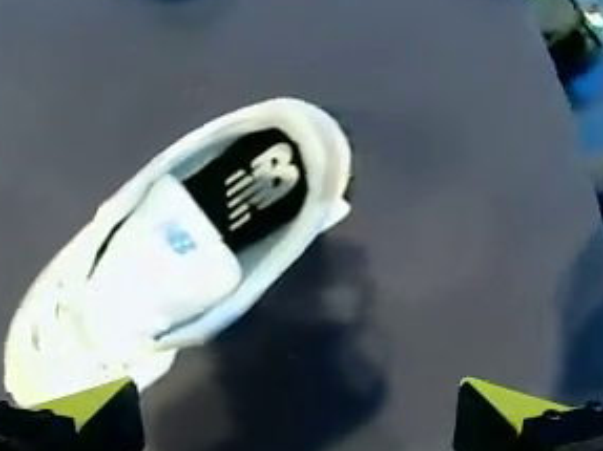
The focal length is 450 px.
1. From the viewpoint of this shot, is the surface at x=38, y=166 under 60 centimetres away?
yes
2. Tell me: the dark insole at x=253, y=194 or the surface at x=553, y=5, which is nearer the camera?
dark insole at x=253, y=194
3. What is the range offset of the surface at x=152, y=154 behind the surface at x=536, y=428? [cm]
24.2
